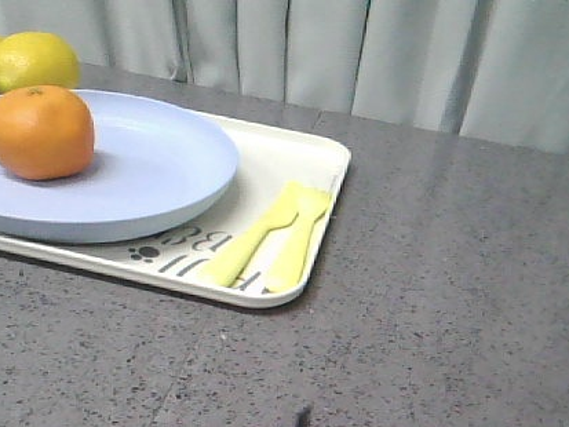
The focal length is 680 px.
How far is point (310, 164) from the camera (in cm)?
58.1
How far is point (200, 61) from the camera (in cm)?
70.8
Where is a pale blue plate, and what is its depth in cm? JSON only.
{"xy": [166, 161], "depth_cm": 55.4}
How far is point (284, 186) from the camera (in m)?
0.542
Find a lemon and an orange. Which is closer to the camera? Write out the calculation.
Lemon: pixel (28, 58), depth ~ 55.6 cm
Orange: pixel (40, 124), depth ~ 45.5 cm
Compare the depths: 45.5 < 55.6
Closer to the camera: orange
